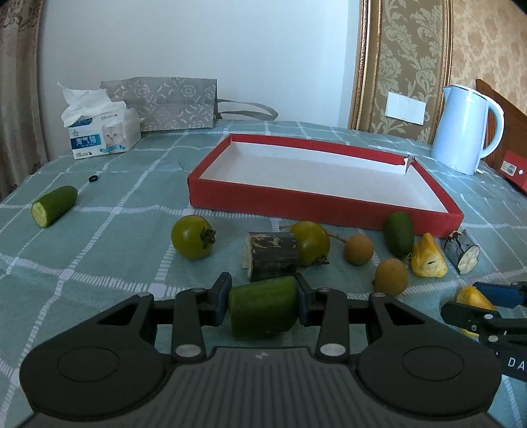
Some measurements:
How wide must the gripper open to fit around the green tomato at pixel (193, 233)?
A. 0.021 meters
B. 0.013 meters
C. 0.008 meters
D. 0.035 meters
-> D
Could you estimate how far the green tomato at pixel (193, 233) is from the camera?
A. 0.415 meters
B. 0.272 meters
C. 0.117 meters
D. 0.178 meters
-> D
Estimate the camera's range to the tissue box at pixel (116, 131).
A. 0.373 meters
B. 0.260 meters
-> A
